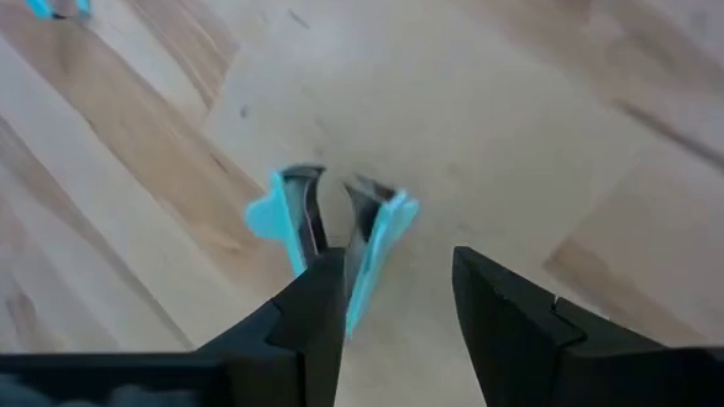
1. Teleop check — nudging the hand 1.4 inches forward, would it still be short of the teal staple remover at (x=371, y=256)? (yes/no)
No
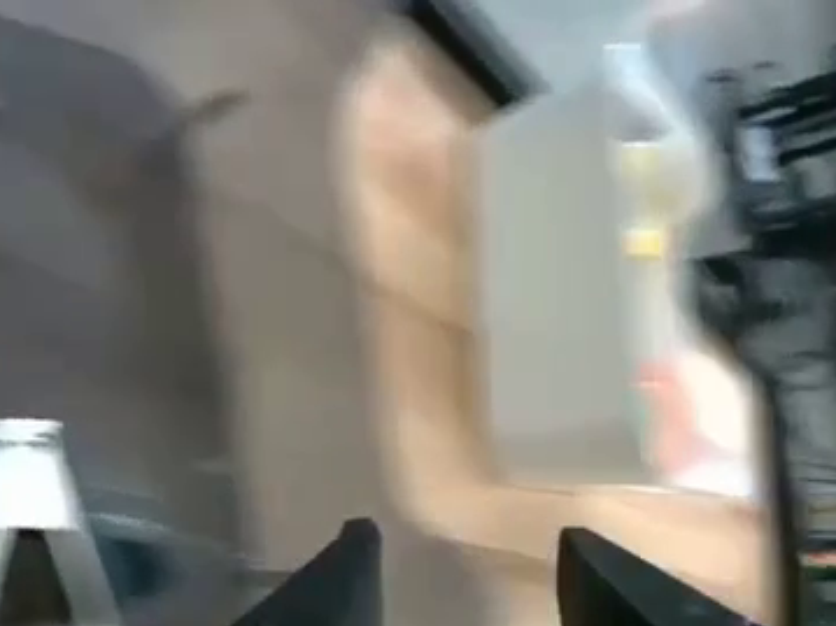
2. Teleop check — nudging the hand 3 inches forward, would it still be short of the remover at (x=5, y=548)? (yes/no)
No
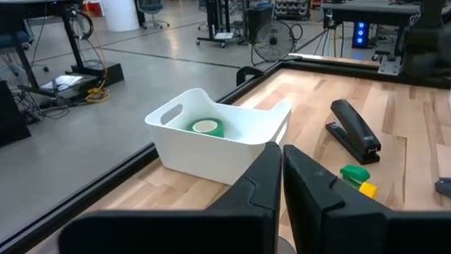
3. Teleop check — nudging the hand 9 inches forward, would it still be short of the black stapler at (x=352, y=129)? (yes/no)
Yes
